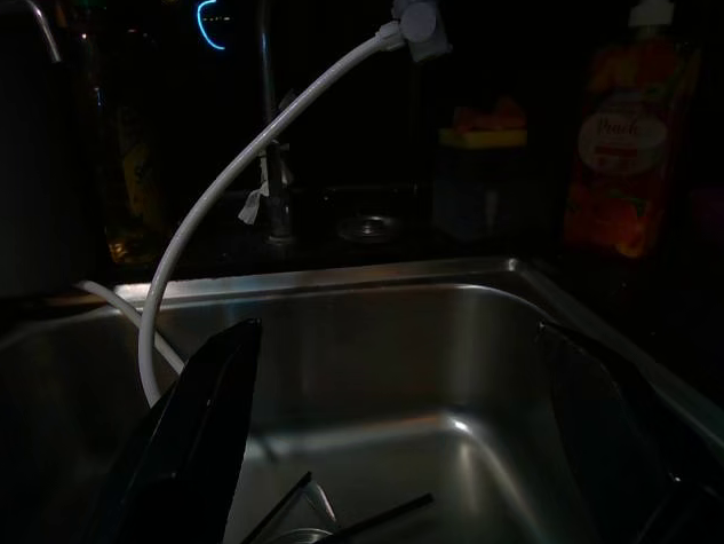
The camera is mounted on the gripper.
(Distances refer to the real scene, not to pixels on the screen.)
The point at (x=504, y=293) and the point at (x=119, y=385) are 394 millimetres apart.
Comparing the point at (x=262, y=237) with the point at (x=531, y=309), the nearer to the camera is the point at (x=531, y=309).
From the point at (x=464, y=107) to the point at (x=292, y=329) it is 305 millimetres.
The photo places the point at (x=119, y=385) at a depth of 459 millimetres.
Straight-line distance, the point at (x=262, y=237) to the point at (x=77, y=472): 295 millimetres.
